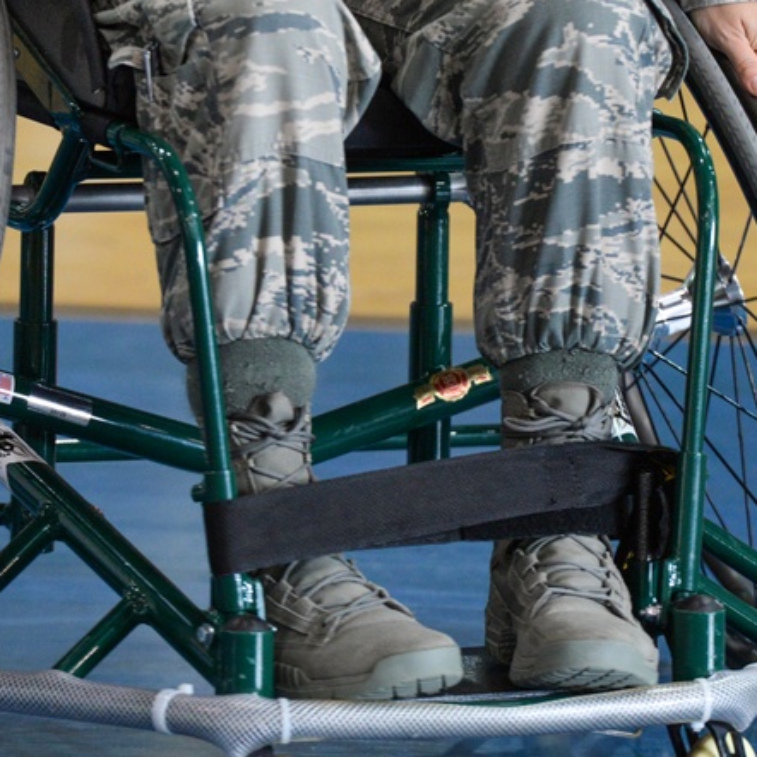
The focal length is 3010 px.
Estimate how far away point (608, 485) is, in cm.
223.5
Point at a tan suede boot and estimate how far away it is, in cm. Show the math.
Position in the image: (562, 574)
Opposite edges: (545, 386), (572, 687)
Size in pixels = √((572 − 545)² + (687 − 386)²) = 302 px
True size ≈ 22.4 cm
Distance = focal length × true size / size in pixels = 3010 × 22.4 / 302 = 223.3 cm
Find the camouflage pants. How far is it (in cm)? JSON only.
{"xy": [314, 48], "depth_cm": 220.8}
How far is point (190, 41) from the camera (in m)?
2.235
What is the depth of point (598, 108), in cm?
226.7
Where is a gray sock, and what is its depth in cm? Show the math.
Position in the image: (257, 372)
Opposite edges: (184, 382), (314, 365)
Size in pixels = √((314 − 184)² + (382 − 365)²) = 131 px
True size ≈ 9.6 cm
Distance = focal length × true size / size in pixels = 3010 × 9.6 / 131 = 220.6 cm
